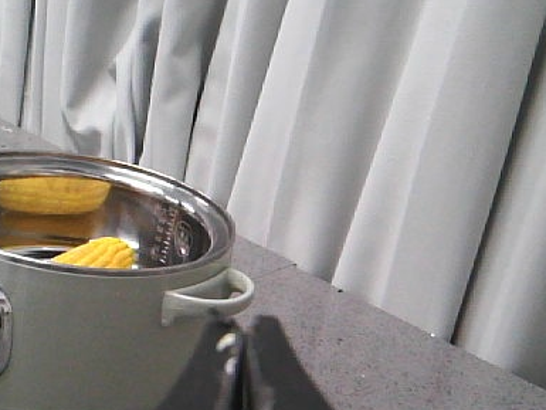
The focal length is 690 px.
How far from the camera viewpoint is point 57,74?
107.4 cm

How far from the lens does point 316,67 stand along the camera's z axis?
31.73 inches

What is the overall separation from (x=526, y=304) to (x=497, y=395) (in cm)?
10.4

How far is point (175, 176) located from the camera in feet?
3.23

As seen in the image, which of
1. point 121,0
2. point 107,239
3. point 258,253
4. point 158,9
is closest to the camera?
point 107,239

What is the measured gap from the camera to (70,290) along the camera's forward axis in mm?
417

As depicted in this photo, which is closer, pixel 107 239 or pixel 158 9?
pixel 107 239

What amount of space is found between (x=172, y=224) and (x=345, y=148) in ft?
0.96

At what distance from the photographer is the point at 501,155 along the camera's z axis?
72.8cm

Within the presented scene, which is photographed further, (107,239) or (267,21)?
(267,21)

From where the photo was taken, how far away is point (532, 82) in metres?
0.71

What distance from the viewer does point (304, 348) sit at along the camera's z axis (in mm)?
670

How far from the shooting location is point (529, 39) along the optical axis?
2.273 feet

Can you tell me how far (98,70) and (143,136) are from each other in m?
0.14

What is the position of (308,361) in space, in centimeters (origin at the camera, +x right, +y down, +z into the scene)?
(3.2, 14.3, 64.9)

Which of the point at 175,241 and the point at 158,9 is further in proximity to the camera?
the point at 158,9

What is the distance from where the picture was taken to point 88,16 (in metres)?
1.02

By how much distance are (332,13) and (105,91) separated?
1.404 ft

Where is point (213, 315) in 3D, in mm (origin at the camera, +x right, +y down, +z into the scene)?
(-39, 71, 451)

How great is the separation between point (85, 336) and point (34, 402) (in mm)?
52

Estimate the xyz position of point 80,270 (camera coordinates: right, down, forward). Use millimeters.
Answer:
(-116, 39, 417)

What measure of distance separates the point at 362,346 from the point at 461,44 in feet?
1.04

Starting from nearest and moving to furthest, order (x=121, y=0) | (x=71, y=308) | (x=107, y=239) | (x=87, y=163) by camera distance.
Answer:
(x=71, y=308)
(x=107, y=239)
(x=87, y=163)
(x=121, y=0)
